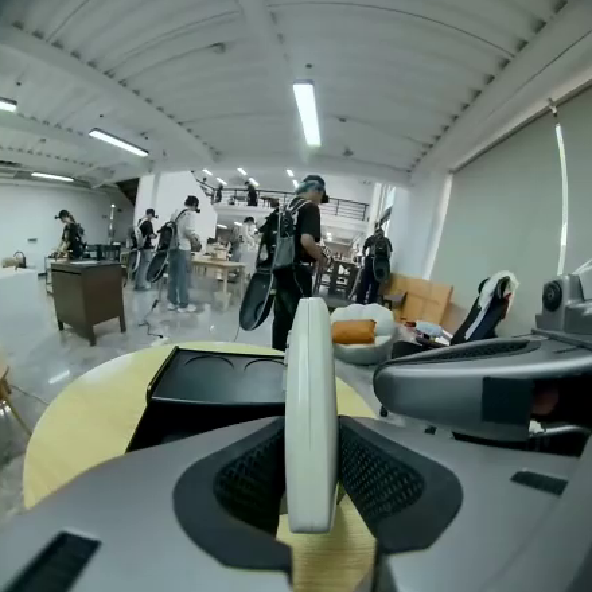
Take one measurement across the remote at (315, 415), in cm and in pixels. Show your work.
Actual size: about 2.1 cm
Opposite edges: (285, 415), (337, 415)
Apparent size = 337 - 285 = 52 px
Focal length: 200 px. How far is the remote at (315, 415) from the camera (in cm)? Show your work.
Distance from the camera = focal length * actual size / apparent size = 200 * 2.1 / 52 = 8.1 cm
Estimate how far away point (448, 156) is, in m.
2.08
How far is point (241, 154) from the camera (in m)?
3.27
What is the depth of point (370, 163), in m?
3.28
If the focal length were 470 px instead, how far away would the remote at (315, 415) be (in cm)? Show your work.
Distance from the camera = focal length * actual size / apparent size = 470 * 2.1 / 52 = 19.0 cm
